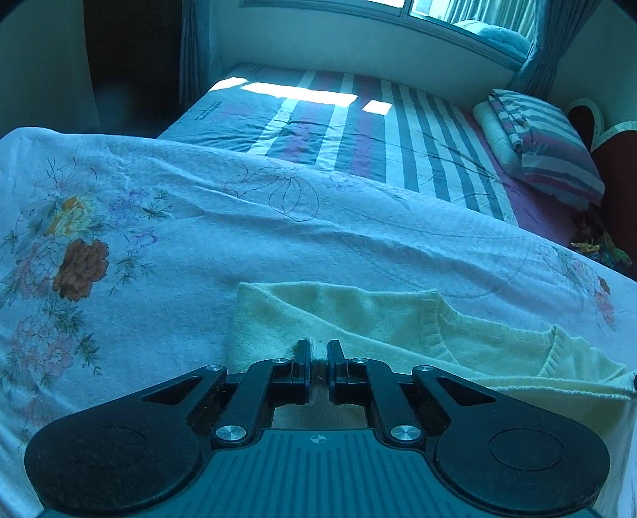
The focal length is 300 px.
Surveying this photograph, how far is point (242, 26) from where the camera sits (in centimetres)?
118.1

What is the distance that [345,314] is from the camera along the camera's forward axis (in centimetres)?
22.8

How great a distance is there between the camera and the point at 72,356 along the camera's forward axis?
171mm

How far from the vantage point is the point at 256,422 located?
0.067 m

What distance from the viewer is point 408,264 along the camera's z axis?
270mm

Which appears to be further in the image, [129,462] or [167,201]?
[167,201]

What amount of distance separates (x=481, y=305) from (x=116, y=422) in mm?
290

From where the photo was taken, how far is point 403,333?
0.228 m

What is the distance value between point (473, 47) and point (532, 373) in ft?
5.764

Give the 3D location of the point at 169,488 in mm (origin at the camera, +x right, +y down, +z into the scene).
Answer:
(-28, 39, 40)

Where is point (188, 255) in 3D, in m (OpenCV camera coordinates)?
(-0.114, -0.019, 0.242)

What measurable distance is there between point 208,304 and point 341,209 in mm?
162

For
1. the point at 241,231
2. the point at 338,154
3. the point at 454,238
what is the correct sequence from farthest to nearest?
the point at 338,154 → the point at 454,238 → the point at 241,231

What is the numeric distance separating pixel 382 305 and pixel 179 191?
23.4 centimetres

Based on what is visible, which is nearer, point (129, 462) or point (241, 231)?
point (129, 462)

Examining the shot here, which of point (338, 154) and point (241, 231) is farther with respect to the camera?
point (338, 154)

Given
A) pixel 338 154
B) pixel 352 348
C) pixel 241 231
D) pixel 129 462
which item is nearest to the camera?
pixel 129 462

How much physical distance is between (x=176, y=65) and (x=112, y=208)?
1719 millimetres

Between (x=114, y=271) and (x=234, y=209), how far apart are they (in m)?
0.130

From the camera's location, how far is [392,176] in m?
0.836

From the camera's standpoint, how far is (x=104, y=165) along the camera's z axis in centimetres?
29.5

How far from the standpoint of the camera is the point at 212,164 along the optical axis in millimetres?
314

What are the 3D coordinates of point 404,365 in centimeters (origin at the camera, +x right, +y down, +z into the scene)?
(5.8, 6.0, 19.3)
